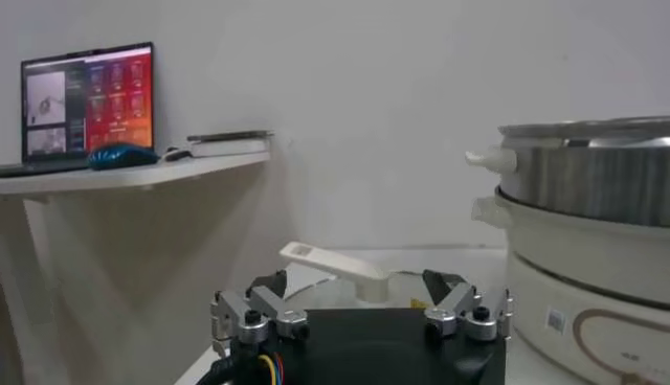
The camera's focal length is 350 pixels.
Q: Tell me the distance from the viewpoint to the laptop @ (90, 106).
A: 32.1 in
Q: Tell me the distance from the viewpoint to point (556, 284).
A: 11.8 in
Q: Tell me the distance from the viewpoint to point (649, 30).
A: 21.2 in
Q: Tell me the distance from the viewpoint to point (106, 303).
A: 38.3 in
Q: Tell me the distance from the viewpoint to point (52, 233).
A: 38.6 in
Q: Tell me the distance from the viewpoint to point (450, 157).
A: 25.6 in
